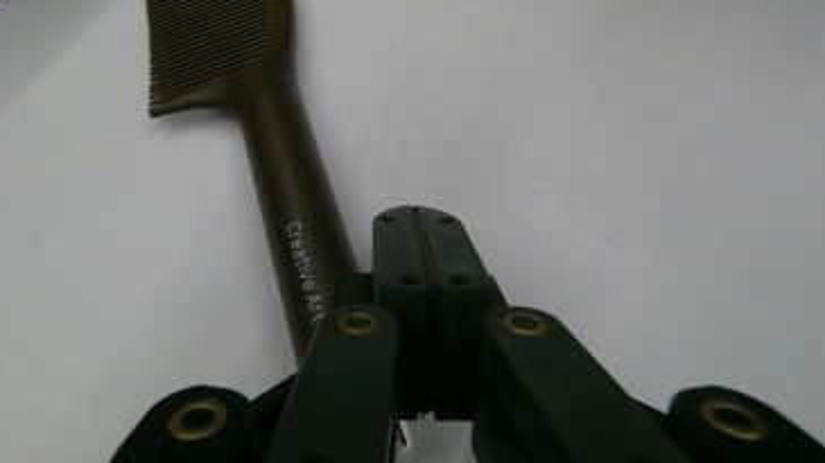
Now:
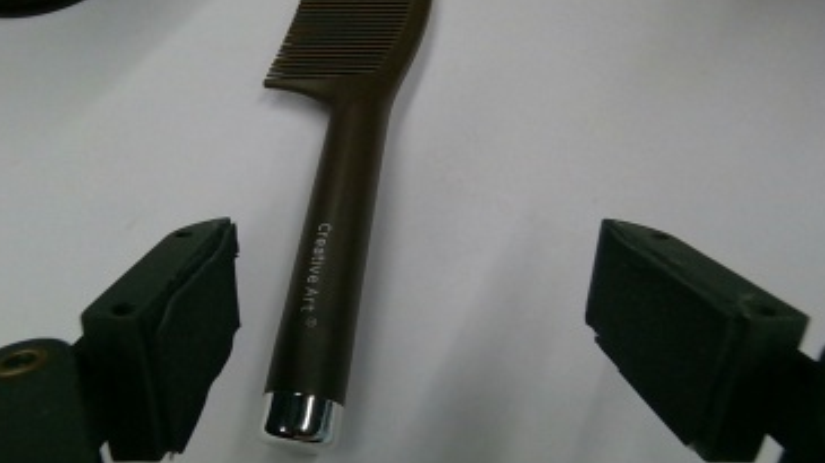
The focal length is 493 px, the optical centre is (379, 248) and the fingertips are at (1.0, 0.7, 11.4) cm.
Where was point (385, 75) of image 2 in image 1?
[275, 53]
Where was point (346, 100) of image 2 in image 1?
[250, 92]
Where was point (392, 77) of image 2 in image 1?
[284, 51]
